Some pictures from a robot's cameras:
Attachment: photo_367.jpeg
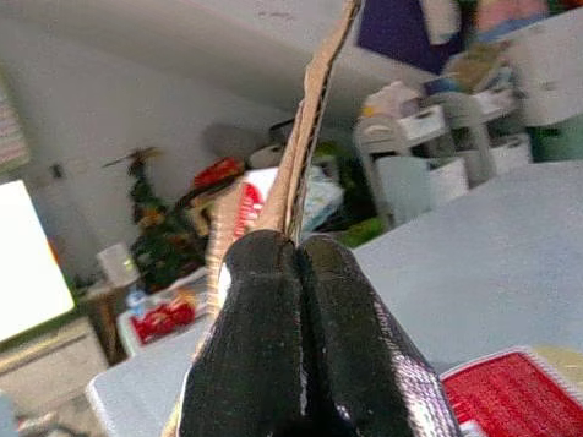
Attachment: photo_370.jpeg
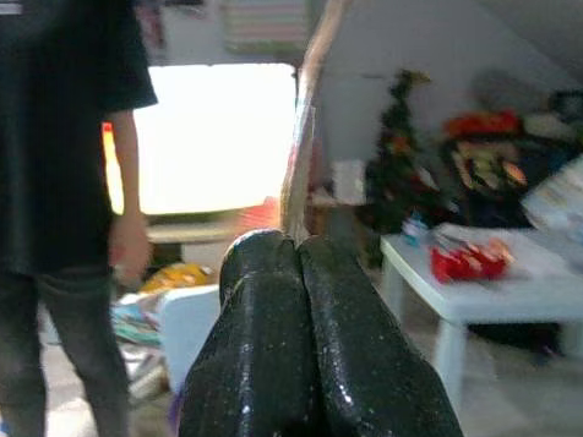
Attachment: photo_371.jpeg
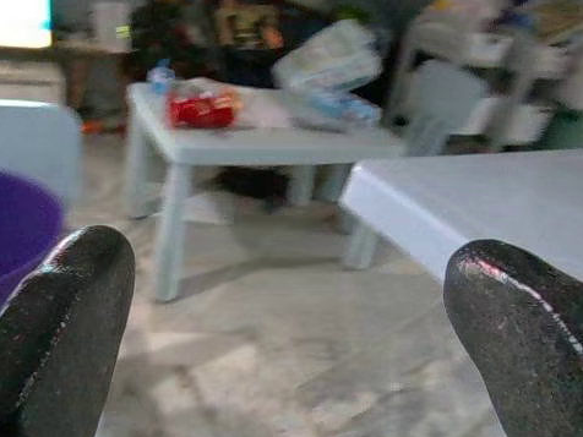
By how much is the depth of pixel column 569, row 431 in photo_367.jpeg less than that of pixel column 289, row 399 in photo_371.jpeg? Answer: 34.0 inches
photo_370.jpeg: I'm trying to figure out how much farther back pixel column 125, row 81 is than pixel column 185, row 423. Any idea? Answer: approximately 34.0 inches
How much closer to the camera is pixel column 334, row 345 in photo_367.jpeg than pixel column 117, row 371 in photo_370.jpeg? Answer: 40.8 inches
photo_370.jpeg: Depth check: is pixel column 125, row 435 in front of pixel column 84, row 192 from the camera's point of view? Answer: no
